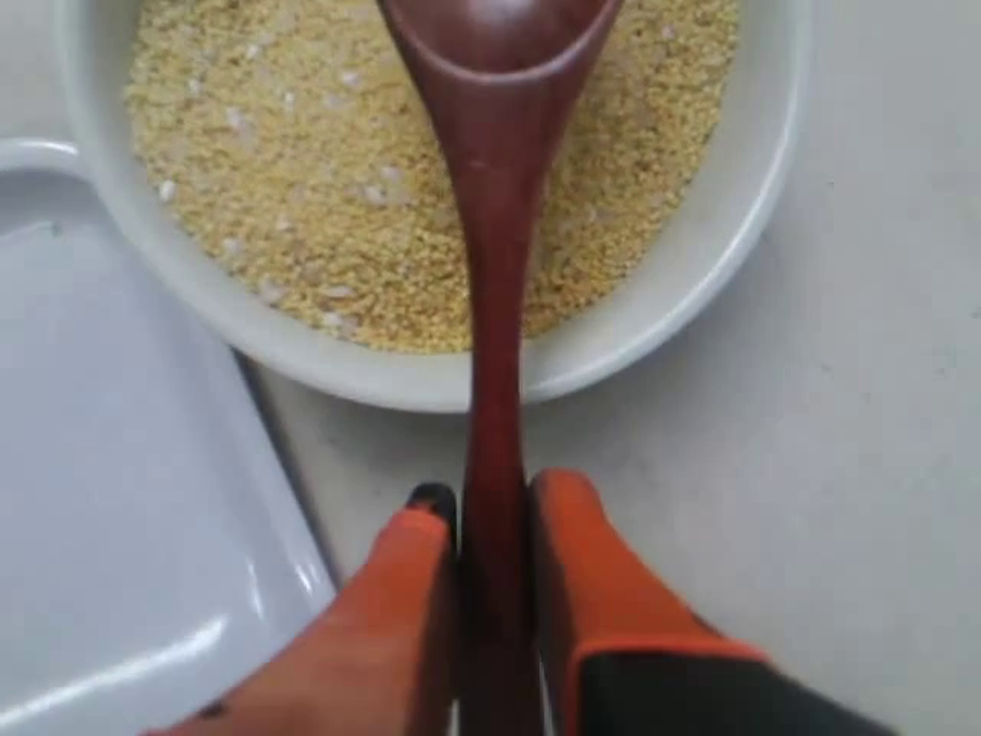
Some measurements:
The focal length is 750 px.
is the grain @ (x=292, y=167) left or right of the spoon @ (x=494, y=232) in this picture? left
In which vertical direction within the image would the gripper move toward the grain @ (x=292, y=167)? up
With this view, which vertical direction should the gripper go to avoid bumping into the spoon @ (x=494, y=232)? down
